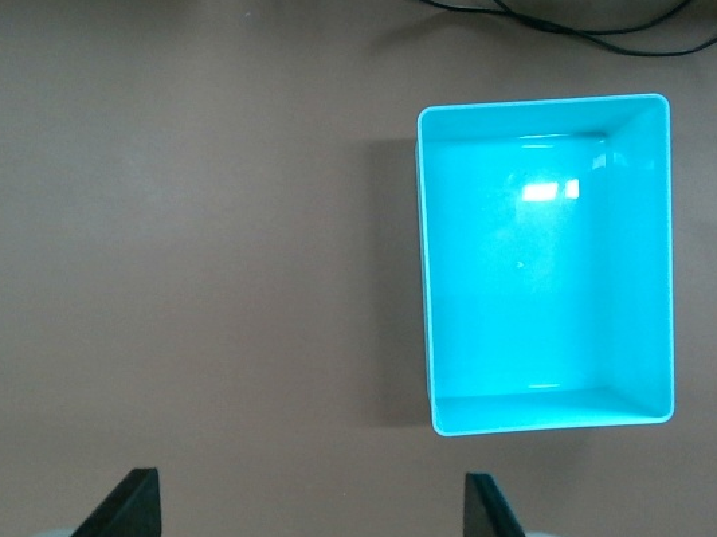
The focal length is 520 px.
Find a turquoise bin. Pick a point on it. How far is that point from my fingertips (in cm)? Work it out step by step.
Where the fingertips would meet: pixel (316, 483), depth: about 16.4 cm
Turquoise bin: pixel (545, 226), depth: about 60.1 cm
Forward = object depth - fingertip depth = 60.1 - 16.4 = 43.7 cm
Right of the fingertips: about 23.6 cm
Down from the fingertips: about -13.9 cm
Straight-line distance = sqrt(forward^2 + right^2 + down^2) = sqrt(43.7^2 + 23.6^2 + (-13.9)^2) = 51.6 cm
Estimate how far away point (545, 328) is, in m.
0.61
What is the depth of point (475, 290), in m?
0.61
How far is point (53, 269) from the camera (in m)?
0.61
